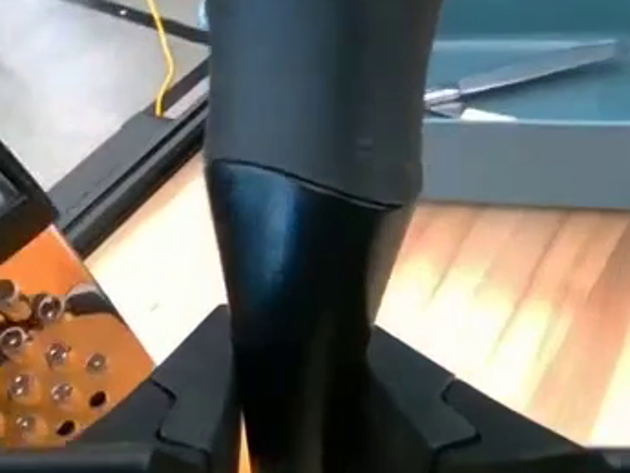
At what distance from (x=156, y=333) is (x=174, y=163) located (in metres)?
0.128

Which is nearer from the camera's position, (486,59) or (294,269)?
(294,269)

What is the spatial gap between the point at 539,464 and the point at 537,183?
0.295m

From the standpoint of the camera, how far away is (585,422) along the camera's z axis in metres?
0.269

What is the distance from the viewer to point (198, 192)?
380mm

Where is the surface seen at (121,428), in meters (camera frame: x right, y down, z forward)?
(-0.021, 0.021, 0.061)

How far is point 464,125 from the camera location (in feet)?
0.937

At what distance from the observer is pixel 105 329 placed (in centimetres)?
17.1

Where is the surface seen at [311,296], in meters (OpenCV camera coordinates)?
(-0.001, 0.008, 0.075)

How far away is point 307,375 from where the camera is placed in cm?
8.1

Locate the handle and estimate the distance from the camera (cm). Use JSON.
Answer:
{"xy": [309, 265], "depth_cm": 7.3}

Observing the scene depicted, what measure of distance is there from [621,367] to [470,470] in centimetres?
26.2

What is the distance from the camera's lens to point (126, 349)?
0.599ft

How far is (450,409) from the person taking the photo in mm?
68

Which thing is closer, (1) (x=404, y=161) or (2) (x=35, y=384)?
(1) (x=404, y=161)

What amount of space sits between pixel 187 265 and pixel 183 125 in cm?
10.9

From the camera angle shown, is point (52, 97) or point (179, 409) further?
point (52, 97)

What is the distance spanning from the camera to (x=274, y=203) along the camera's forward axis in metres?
0.070
